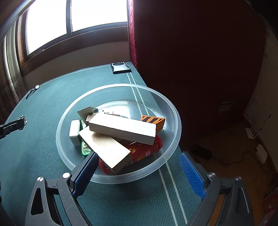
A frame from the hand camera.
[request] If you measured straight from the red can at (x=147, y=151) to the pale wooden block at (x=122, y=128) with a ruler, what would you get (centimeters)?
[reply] It's about 4.7 centimeters.
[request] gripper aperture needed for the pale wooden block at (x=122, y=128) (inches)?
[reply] Somewhere near 1.1 inches.
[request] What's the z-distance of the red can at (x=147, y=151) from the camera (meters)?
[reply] The red can at (x=147, y=151) sits about 0.143 meters away.
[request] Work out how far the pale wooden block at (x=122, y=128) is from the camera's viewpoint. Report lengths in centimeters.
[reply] 13.2 centimeters.
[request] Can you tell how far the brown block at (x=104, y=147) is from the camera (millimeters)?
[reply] About 124 millimeters from the camera.
